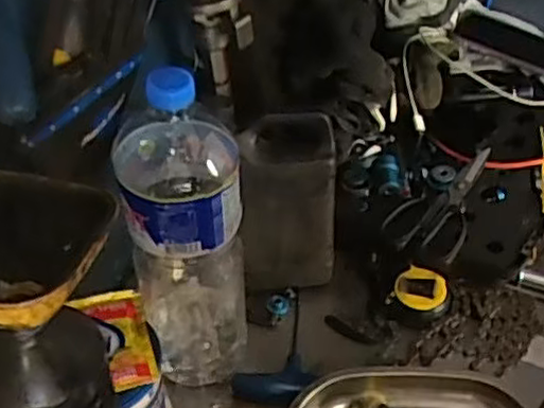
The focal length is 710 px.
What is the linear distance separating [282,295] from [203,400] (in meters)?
0.135

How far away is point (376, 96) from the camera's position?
756 mm

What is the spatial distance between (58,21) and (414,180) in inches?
16.83

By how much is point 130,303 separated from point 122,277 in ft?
0.312

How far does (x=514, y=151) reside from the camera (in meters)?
0.781

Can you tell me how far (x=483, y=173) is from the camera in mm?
760

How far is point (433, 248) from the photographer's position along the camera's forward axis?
2.273ft

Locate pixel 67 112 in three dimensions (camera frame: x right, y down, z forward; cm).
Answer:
(-12.9, -5.8, 48.1)

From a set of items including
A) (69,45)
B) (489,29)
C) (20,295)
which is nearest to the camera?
(20,295)

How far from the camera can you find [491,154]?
2.544 ft

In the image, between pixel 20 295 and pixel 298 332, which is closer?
pixel 20 295

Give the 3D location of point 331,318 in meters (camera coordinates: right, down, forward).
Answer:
(0.060, 0.116, 0.716)

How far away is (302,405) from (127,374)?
0.150 metres

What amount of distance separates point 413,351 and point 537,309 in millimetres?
140

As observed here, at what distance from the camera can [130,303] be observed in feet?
2.017

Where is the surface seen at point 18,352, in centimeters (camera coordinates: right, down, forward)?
(-13.2, 7.9, 39.4)

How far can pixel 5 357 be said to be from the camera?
15.53 inches

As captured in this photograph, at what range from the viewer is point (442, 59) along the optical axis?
2.709 ft

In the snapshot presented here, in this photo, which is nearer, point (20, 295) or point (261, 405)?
point (20, 295)

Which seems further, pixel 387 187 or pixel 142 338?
pixel 387 187

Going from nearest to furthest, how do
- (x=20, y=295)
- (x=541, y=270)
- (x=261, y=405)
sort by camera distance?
(x=20, y=295) < (x=261, y=405) < (x=541, y=270)

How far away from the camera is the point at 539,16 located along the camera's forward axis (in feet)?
2.877
